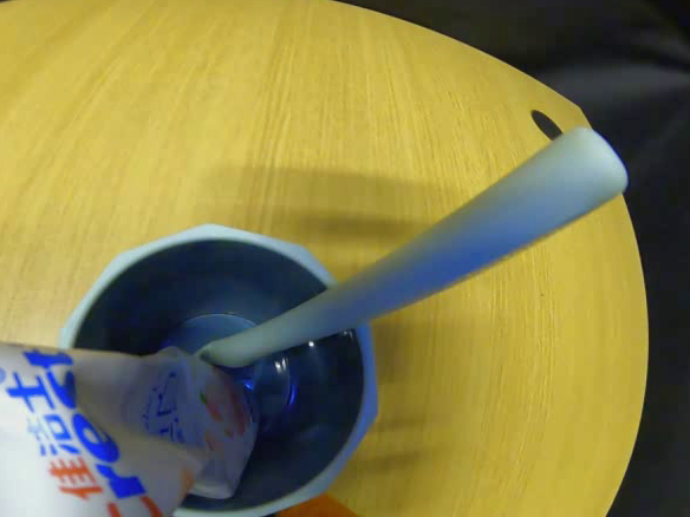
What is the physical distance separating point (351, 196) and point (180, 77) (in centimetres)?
15.6

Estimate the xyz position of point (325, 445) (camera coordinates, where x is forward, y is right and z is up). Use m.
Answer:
(0.089, -0.002, -0.055)

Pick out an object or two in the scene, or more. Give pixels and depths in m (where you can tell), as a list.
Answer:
- pale cup (131,301): 0.088 m
- white toothpaste tube (0,464)
- pale toothbrush (448,228)

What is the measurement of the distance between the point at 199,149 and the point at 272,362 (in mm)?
150

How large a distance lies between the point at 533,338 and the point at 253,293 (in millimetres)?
219

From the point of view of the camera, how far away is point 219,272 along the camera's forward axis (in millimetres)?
102

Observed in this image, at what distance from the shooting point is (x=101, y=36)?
22.7 centimetres

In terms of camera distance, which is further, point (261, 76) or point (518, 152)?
point (518, 152)

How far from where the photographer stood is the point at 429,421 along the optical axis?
192mm

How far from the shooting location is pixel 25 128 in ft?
0.568

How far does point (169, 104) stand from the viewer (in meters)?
0.214

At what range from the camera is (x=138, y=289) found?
8.8cm

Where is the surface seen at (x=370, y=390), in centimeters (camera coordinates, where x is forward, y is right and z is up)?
(8.8, 0.8, -3.6)

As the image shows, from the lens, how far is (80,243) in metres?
0.161

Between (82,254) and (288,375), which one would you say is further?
(82,254)

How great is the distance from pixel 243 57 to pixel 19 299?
0.254 metres

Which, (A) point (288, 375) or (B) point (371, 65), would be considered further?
(B) point (371, 65)

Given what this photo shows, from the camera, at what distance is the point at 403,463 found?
17.8 cm
